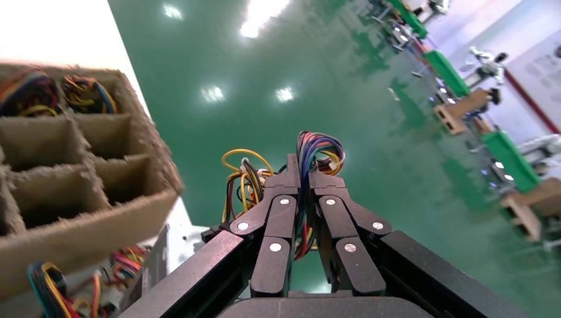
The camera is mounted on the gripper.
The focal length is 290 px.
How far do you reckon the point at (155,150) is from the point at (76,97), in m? About 0.15m.
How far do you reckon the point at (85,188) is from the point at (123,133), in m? About 0.12m.
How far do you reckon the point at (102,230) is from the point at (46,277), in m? About 0.12m.
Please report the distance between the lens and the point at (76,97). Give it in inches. About 18in.
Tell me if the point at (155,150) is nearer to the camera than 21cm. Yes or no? No.
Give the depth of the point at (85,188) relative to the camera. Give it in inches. About 17in.
